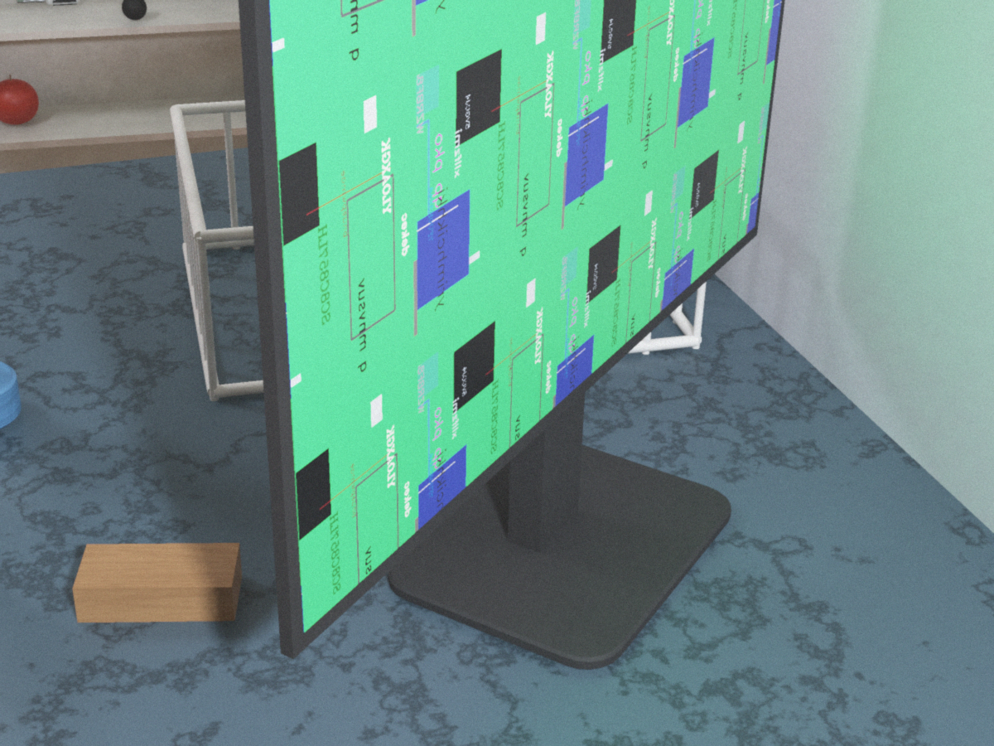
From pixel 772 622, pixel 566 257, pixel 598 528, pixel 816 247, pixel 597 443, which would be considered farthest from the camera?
pixel 816 247

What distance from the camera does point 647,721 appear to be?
34.90 inches

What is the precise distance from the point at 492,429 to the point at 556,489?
0.149m

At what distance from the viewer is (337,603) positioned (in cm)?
76.9

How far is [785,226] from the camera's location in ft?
4.174

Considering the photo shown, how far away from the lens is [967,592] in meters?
1.000

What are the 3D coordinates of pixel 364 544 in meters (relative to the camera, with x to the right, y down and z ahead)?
(-0.069, 0.089, 0.775)

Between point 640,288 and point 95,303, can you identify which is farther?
point 95,303

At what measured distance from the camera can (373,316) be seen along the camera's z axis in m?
0.720

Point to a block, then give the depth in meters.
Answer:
[158,583], 0.946 meters

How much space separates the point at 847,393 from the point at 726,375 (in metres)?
0.100

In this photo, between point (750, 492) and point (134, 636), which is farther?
point (750, 492)

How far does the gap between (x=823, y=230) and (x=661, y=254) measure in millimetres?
244

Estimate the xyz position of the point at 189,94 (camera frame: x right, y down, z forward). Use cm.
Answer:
(-54.3, -49.0, 263.6)

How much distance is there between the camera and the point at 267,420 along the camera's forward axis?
0.680 metres

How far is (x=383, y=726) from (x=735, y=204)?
487 mm

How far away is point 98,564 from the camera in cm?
96.2

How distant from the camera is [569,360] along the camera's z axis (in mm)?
940
